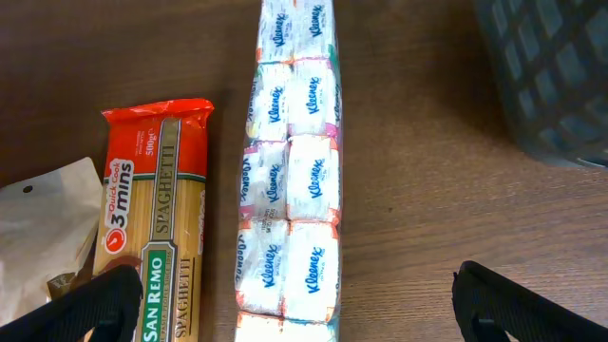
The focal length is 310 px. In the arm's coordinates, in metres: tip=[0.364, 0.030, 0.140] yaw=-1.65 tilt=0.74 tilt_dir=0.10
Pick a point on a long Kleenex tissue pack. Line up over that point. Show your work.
Long Kleenex tissue pack: pixel (288, 271)
Where the gripper would land: (325, 270)
Offset right in the picture ≈ -0.021 m
Offset up in the picture ≈ 0.000 m
Picture right, in the arm's axes = (cos(yaw), sin(yaw)) = (cos(-1.65), sin(-1.65)) = (-0.079, -0.997)
Picture up, in the arm's axes = (-sin(yaw), cos(yaw)) = (0.997, -0.079)
Move = offset right × picture right + offset up × picture up = -0.021 × (-0.079, -0.997) + 0.000 × (0.997, -0.079) = (0.002, 0.021) m
Goal = tip + move = (0.364, 0.030) + (0.002, 0.021) = (0.366, 0.051) m
Length of the move = √(0.002² + 0.021²) = 0.021 m
Lined up already (within 0.02 m)? 0.021 ≥ 0.02, so no
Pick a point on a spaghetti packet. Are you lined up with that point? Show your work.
Spaghetti packet: pixel (155, 172)
Where the gripper would land: (325, 270)
Offset right in the picture ≈ -0.136 m
Offset up in the picture ≈ 0.069 m
Picture right, in the arm's axes = (cos(yaw), sin(yaw)) = (cos(-1.65), sin(-1.65)) = (-0.079, -0.997)
Picture up, in the arm's axes = (-sin(yaw), cos(yaw)) = (0.997, -0.079)
Move = offset right × picture right + offset up × picture up = -0.136 × (-0.079, -0.997) + 0.069 × (0.997, -0.079) = (0.080, 0.130) m
Goal = tip + move = (0.364, 0.030) + (0.080, 0.130) = (0.444, 0.160) m
Length of the move = √(0.080² + 0.130²) = 0.153 m
Lined up (within 0.02 m)? 0.153 ≥ 0.02, so no
